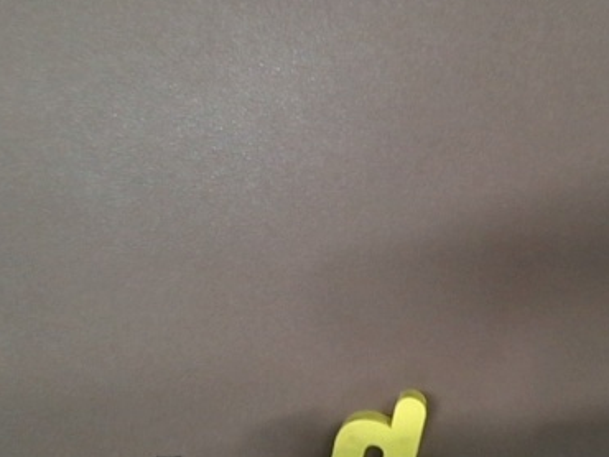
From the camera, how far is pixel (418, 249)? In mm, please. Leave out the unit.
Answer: 175
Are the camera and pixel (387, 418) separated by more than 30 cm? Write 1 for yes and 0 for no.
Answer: 0
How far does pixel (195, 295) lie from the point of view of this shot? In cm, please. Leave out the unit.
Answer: 19.3
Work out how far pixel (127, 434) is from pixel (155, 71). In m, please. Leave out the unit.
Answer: 0.110
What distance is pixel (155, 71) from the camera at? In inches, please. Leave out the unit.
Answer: 7.5
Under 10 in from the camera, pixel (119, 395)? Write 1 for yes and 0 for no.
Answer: 1
